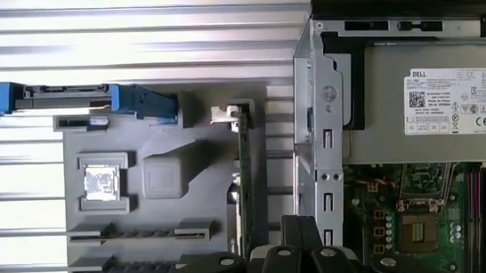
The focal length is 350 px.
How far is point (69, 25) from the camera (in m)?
0.378
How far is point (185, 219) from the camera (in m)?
0.373
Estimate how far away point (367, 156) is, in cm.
22.5
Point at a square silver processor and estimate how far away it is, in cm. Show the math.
Pixel: (101, 185)
Edge pixels: (84, 183), (119, 183)
Apparent span = 119 - 84 = 35 px
Actual span ≈ 3.7 cm
Depth = focal length * actual span / apparent span = 350 * 3.7 / 35 = 37.0 cm
